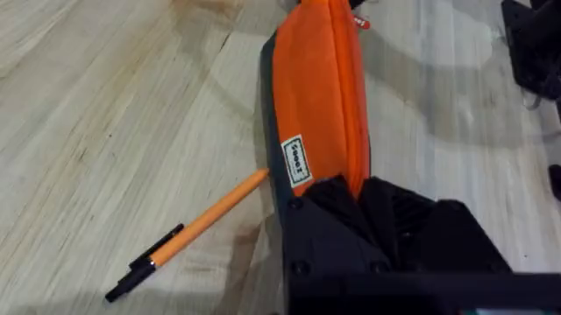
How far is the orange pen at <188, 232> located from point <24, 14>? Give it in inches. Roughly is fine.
10 inches
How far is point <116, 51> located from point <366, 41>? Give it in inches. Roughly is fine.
11 inches
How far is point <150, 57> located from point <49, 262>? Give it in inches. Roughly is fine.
7 inches
